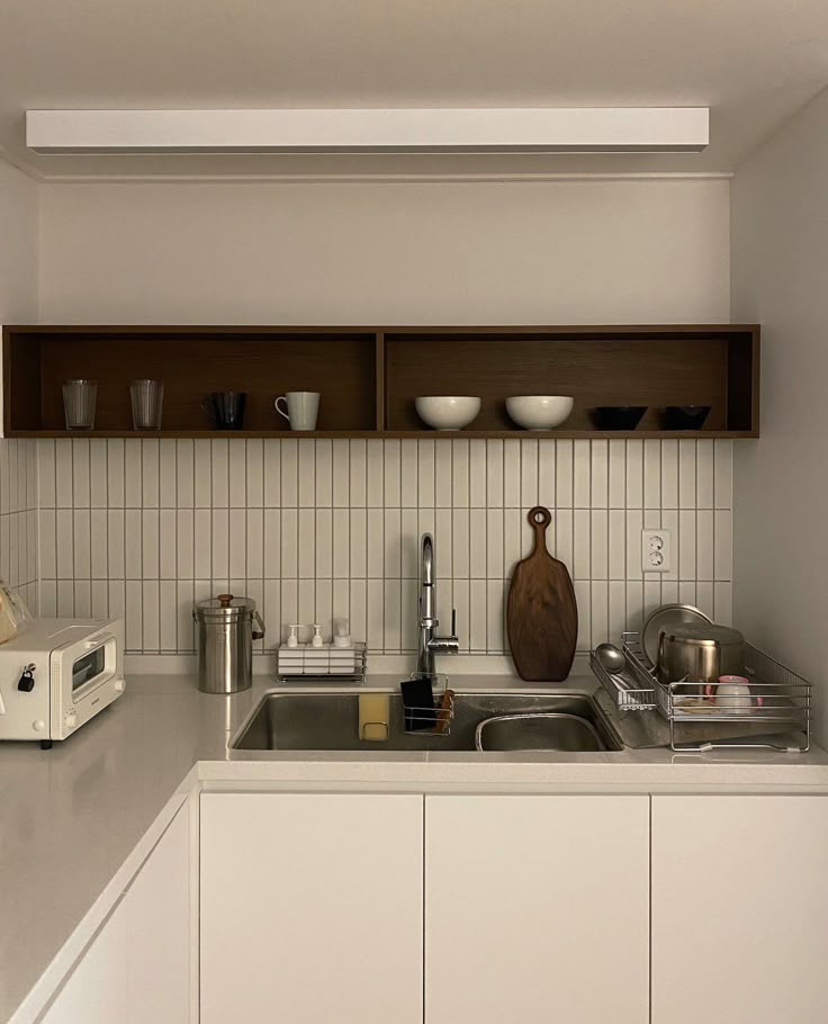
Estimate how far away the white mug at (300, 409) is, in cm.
255.1
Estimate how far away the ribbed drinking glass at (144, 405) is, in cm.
255.3
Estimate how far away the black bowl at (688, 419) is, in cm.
254.1
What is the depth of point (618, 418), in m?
2.545
